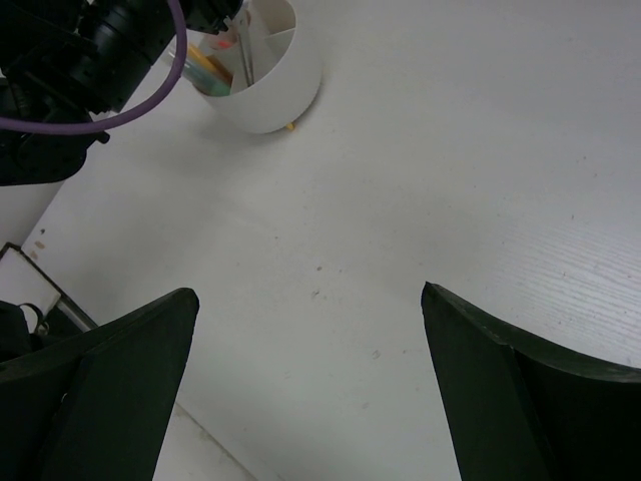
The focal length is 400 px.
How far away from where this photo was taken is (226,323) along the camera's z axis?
448 millimetres

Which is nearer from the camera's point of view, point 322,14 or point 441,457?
point 441,457

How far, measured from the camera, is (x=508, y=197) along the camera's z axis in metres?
0.371

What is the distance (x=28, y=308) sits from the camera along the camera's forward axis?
0.592m

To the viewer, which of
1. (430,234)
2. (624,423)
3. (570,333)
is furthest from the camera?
(430,234)

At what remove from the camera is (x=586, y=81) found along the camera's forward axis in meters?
0.379

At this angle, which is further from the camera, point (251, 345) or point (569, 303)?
point (251, 345)

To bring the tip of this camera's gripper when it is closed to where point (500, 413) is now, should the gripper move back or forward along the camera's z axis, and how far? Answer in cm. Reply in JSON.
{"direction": "back", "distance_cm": 6.4}

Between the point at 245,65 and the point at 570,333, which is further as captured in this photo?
the point at 245,65

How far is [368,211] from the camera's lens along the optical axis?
425mm

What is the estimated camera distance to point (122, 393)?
95 millimetres

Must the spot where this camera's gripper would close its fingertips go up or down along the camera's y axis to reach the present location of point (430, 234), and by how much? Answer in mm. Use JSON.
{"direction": "up", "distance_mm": 27}

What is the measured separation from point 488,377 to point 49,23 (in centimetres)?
32.5

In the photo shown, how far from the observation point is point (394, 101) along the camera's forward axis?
1.516 feet

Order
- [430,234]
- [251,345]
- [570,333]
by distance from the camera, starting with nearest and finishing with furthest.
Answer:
[570,333] → [430,234] → [251,345]

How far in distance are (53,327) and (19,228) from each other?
23.6cm

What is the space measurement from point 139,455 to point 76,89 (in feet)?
0.944

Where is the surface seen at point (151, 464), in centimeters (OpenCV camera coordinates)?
(-4.8, 6.2, 11.1)

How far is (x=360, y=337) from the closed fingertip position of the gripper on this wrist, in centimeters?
24.6

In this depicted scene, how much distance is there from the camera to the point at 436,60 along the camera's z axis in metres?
0.459

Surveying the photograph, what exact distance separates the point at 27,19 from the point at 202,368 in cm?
34.4

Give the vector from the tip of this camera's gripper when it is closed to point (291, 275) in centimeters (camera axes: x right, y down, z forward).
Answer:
(-2.8, 1.6, 28.6)

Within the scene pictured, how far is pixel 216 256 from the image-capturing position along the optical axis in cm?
48.8

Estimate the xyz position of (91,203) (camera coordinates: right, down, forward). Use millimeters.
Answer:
(-371, -63, 631)

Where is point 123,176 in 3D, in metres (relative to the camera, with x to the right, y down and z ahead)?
(-0.313, -0.105, 0.620)

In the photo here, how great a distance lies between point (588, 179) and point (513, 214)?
69mm

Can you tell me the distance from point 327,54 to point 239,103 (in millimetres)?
166
